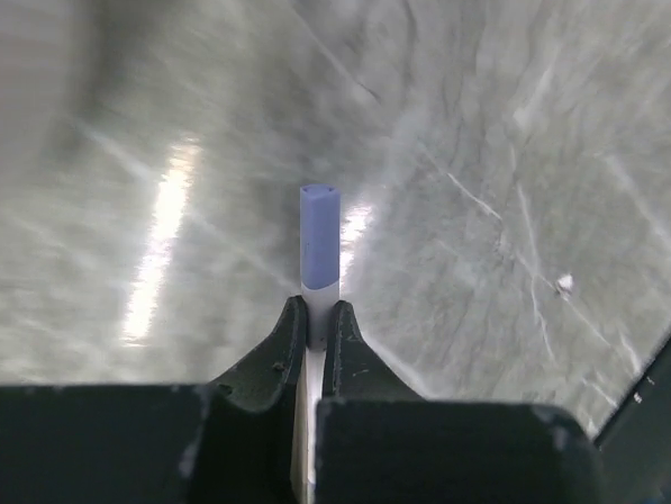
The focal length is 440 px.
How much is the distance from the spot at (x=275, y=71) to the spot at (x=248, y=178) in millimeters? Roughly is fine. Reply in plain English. Measured in 3D, the distance from the spot at (x=275, y=71) to the spot at (x=248, y=178) is 38 mm.
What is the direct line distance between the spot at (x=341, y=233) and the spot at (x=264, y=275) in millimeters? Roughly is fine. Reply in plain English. In the real scene, the spot at (x=341, y=233) and the spot at (x=264, y=275) are separated by 35 mm, point to point.
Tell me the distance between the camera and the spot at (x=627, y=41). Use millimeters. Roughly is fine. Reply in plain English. The z-distance from the camera to the spot at (x=627, y=41) is 163 mm.
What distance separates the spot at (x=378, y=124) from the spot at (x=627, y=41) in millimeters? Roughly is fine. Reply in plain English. Between the spot at (x=378, y=124) and the spot at (x=627, y=41), the distance is 100 mm.
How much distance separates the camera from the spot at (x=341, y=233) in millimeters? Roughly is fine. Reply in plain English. From the lens, the spot at (x=341, y=233) is about 174 mm away.
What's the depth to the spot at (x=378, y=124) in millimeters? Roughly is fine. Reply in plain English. The spot at (x=378, y=124) lies at roughly 161 mm from the camera.
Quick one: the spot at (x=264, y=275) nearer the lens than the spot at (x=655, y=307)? yes
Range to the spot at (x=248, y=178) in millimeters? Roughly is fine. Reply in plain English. The picture puts the spot at (x=248, y=178) at a depth of 161 mm.
